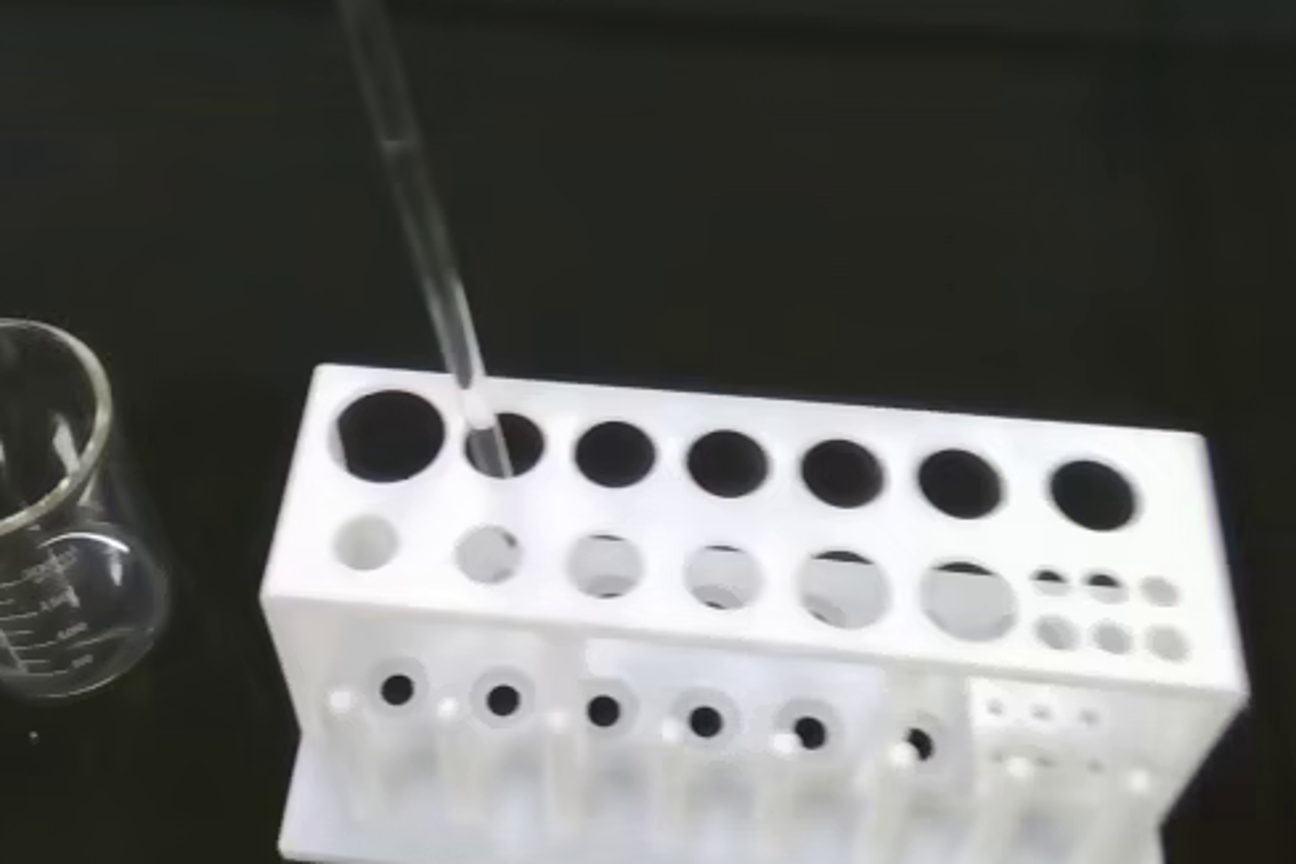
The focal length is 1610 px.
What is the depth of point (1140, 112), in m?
0.590
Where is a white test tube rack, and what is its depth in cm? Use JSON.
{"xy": [759, 650], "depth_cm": 37.4}
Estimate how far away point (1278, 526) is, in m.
0.480
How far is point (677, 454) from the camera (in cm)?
40.0
